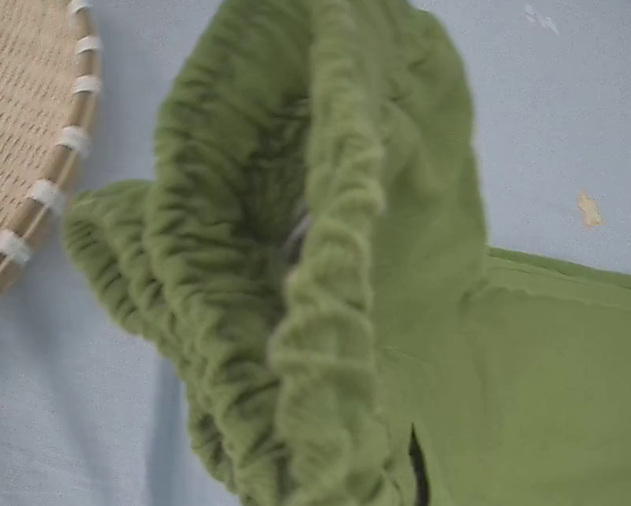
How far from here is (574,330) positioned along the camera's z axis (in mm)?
283

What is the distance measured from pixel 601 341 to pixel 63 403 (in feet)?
1.274

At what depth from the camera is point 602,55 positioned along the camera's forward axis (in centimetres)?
43.6

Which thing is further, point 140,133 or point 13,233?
point 140,133

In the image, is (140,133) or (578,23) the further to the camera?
(578,23)

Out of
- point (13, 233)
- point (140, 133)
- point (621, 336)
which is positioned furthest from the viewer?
point (621, 336)

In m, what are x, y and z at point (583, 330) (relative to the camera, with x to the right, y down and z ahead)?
(0.214, 0.060, 0.286)

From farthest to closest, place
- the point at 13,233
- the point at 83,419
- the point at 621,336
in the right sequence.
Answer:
the point at 621,336 → the point at 83,419 → the point at 13,233

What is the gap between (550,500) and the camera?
9.28 inches

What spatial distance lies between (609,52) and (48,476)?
2.354 ft

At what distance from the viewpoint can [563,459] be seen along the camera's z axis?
0.821 feet

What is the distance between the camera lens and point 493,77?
0.353 m

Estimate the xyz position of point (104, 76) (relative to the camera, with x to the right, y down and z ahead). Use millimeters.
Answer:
(-142, -120, 249)

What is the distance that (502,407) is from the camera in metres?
0.246

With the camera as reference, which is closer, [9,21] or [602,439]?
[9,21]

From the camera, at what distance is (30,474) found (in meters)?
0.181

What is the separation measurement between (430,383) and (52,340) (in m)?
0.220

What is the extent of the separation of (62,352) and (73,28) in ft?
0.584

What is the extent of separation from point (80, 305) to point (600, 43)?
640 millimetres

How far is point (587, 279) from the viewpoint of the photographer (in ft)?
1.012

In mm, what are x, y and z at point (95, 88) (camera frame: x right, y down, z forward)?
(-105, -80, 177)

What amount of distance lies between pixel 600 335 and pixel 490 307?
0.407ft

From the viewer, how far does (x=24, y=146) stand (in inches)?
8.66
